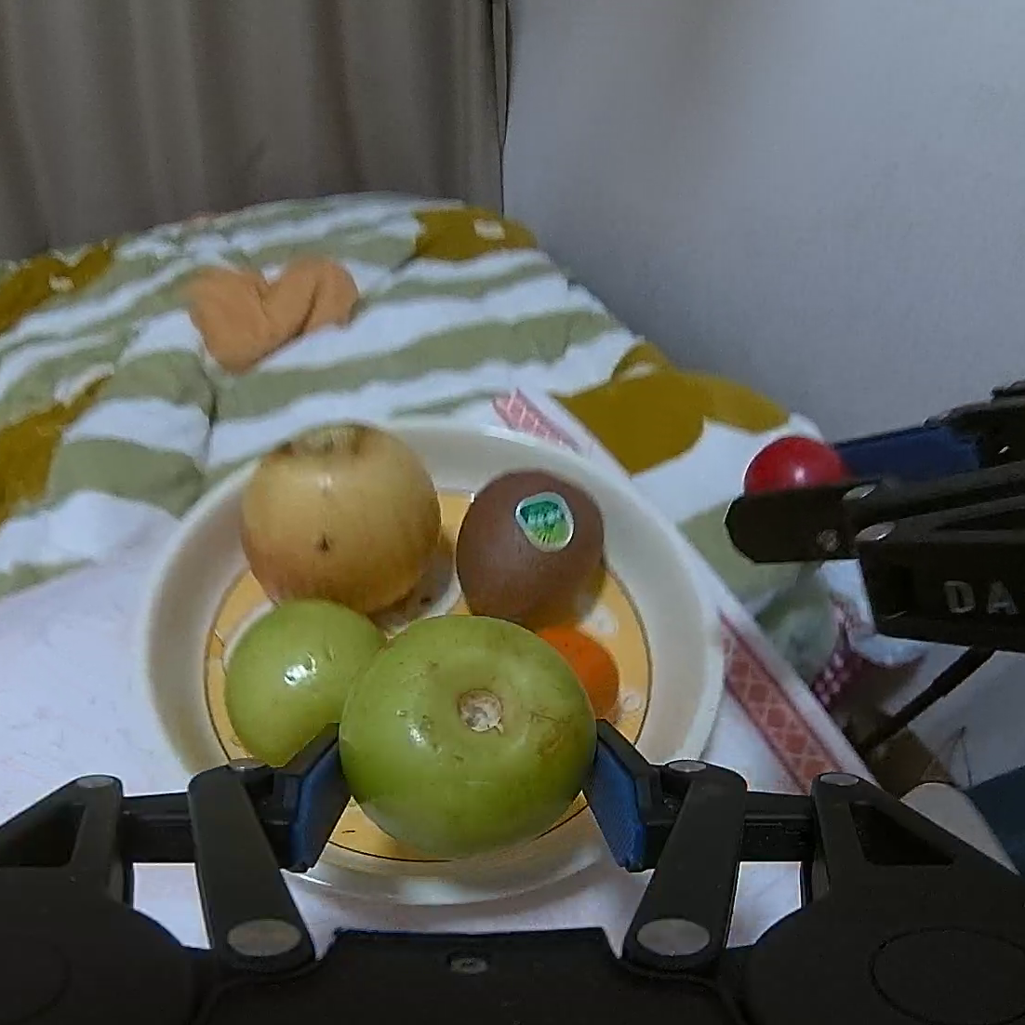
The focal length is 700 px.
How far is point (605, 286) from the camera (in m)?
1.030
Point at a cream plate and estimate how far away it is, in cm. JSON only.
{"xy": [171, 584], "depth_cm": 23.5}
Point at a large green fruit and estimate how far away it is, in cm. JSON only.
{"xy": [469, 738], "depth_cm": 12.2}
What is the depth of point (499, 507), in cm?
24.5
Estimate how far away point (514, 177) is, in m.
1.133
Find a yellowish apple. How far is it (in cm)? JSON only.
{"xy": [340, 519], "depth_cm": 22.3}
